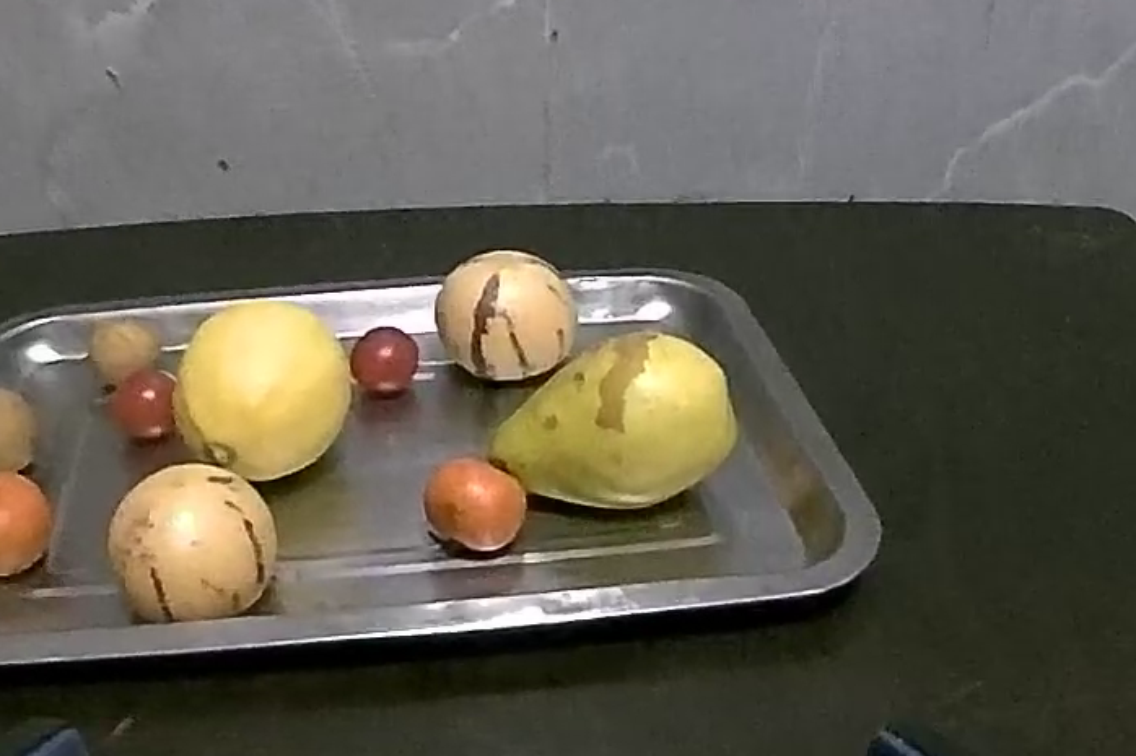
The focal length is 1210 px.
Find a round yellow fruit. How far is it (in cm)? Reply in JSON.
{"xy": [261, 379], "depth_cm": 36.3}
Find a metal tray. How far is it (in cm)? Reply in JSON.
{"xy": [785, 519], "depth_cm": 37.3}
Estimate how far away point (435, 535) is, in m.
0.370
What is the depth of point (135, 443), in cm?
41.5
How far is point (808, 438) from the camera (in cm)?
38.6
